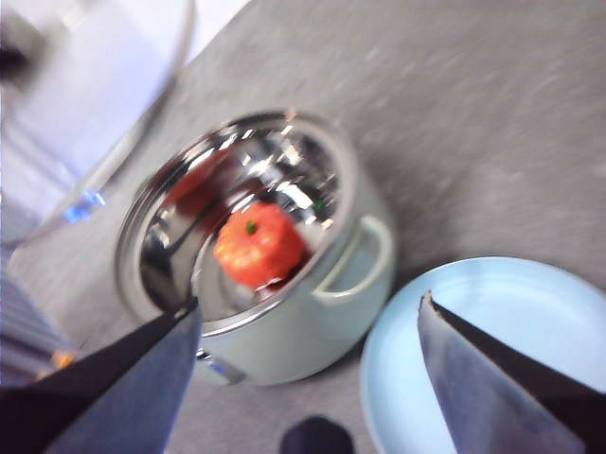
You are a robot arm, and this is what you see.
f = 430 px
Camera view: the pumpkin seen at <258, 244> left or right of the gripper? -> left
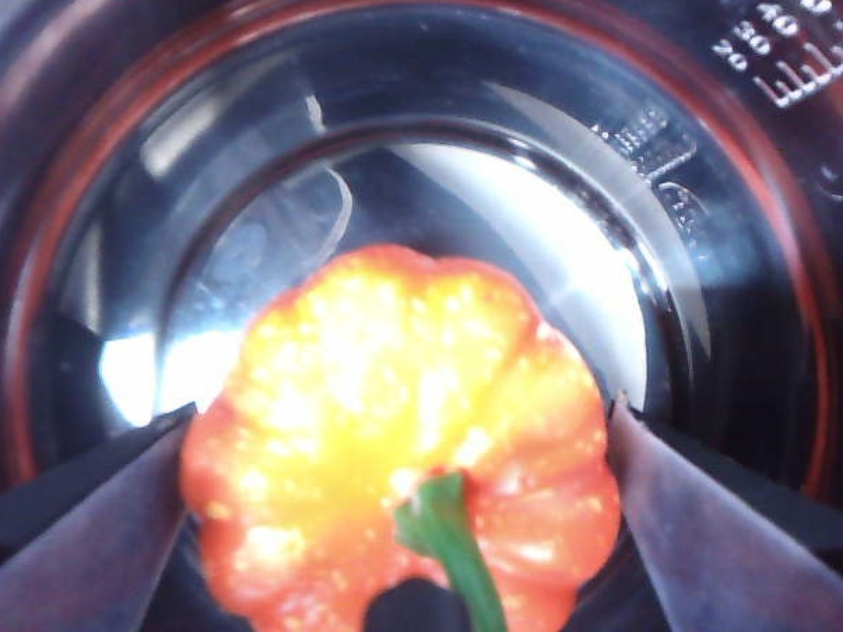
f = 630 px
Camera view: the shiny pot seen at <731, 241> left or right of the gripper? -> right
